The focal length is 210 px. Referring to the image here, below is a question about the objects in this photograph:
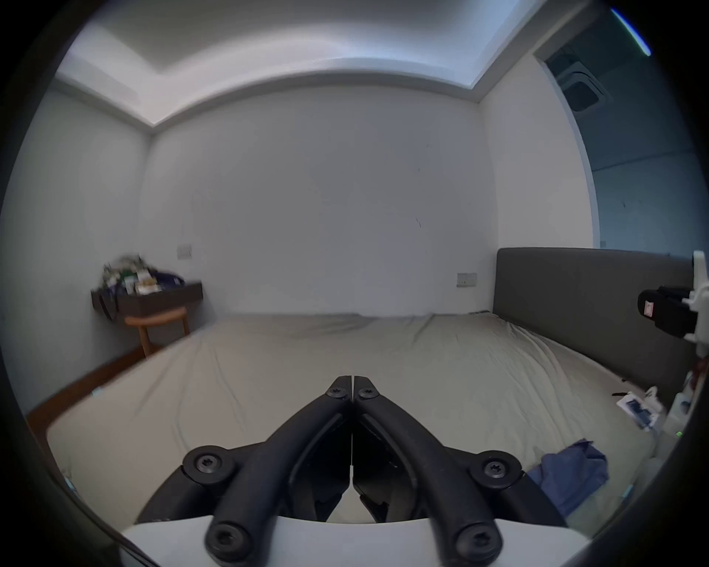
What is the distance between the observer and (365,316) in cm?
135.9

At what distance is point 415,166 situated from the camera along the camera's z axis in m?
1.28

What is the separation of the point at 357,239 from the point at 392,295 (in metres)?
0.44

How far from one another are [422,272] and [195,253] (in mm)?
1703

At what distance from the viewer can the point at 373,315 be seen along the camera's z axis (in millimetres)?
1413

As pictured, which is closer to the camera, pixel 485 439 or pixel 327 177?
pixel 485 439

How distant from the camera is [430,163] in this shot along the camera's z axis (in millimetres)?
1280

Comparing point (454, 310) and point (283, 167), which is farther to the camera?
point (454, 310)

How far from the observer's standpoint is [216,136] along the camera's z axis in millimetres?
1194

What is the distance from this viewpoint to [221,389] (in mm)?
534

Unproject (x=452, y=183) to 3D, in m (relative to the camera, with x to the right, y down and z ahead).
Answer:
(0.704, -0.734, 1.300)

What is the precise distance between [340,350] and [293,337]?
0.919ft

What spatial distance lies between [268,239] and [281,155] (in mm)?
617

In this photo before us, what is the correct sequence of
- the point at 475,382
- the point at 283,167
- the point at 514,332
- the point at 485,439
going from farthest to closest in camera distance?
1. the point at 283,167
2. the point at 514,332
3. the point at 475,382
4. the point at 485,439

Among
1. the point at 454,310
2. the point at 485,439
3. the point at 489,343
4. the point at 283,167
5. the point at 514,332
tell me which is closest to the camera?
the point at 485,439

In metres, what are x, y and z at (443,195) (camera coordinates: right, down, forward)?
(0.622, -0.630, 1.312)

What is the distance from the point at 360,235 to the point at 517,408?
1.23 m

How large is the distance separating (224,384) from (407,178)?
151.6 cm

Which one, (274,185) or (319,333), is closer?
(319,333)

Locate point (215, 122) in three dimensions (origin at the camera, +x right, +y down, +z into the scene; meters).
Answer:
(-1.196, -1.393, 1.170)

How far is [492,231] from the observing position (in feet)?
4.42

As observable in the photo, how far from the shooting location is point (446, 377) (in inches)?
25.76

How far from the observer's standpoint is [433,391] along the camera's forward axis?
0.58 meters
